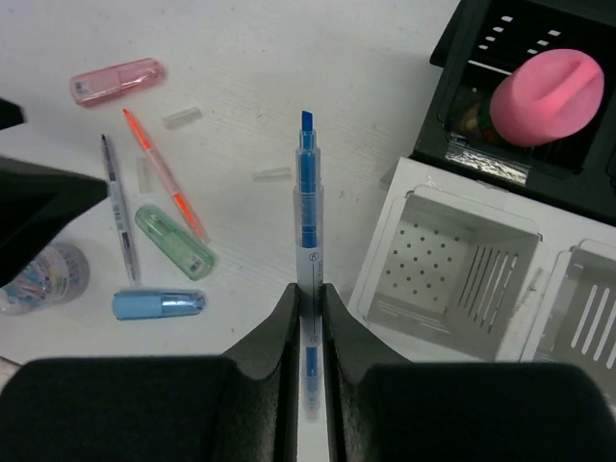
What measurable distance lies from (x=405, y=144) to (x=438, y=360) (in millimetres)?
191

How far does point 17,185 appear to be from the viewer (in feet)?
0.522

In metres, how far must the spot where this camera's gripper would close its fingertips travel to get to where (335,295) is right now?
0.023

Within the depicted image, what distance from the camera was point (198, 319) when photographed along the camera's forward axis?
0.354 metres

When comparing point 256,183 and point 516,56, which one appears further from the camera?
point 256,183

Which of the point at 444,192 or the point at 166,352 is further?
the point at 166,352

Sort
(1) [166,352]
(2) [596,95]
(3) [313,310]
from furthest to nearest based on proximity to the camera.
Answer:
(1) [166,352]
(2) [596,95]
(3) [313,310]

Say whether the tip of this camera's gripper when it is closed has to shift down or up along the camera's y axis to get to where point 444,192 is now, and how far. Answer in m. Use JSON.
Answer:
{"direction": "up", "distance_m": 0.041}

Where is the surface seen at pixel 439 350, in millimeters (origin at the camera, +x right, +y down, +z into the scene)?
(68, 62, 207)

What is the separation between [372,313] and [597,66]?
0.168m

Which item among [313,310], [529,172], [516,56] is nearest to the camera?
[313,310]

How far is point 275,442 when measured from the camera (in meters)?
0.061

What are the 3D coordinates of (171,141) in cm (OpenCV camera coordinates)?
(-13.1, -8.8, 34.4)

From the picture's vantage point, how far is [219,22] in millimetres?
334

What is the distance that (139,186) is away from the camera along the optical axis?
1.145ft

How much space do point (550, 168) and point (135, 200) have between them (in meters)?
0.330

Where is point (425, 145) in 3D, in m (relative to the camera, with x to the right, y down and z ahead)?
(0.059, -0.049, 0.202)

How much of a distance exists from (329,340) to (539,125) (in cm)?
15.5

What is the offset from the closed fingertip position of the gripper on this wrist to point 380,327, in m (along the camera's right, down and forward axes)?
(0.037, 0.032, 0.059)

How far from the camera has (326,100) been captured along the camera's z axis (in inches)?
13.02

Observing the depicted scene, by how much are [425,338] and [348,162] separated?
0.175 m

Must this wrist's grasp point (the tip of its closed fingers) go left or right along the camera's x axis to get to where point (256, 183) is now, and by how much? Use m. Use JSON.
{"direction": "left", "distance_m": 0.052}

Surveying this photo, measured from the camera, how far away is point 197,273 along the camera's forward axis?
33.9 centimetres

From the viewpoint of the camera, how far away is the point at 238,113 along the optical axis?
0.338 meters

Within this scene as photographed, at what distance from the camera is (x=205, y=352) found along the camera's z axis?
35.5 centimetres

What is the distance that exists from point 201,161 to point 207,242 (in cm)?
7.4

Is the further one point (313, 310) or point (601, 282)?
point (601, 282)
